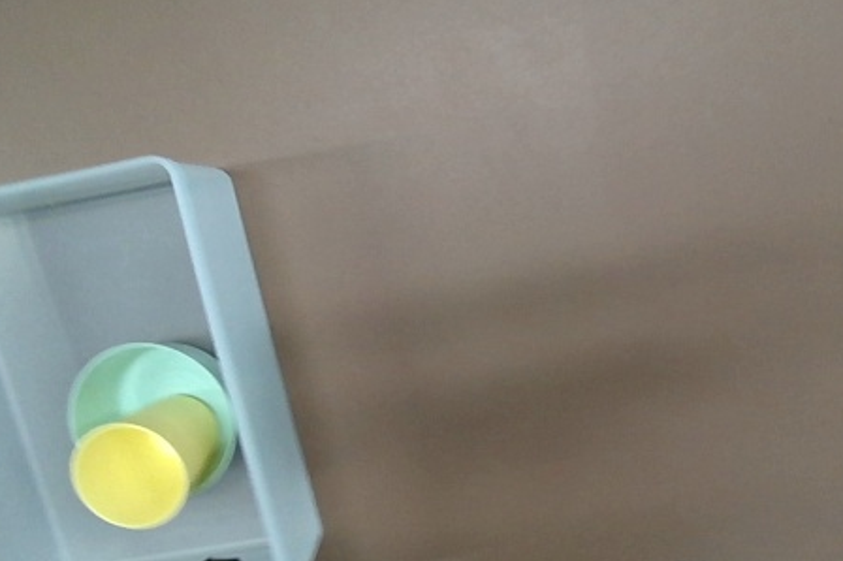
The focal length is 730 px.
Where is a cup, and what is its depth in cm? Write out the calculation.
Position in the image: (134, 467)
Opposite edges: (79, 497), (218, 436)
Size in pixels = sqrt((218 - 79)^2 + (497 - 436)^2) = 152 px
Physical size ≈ 9.8 cm
Depth = focal length * physical size / size in pixels = 730 * 9.8 / 152 = 47.1 cm
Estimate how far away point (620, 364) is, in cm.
56.0
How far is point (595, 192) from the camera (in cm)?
53.2
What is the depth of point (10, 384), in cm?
57.9
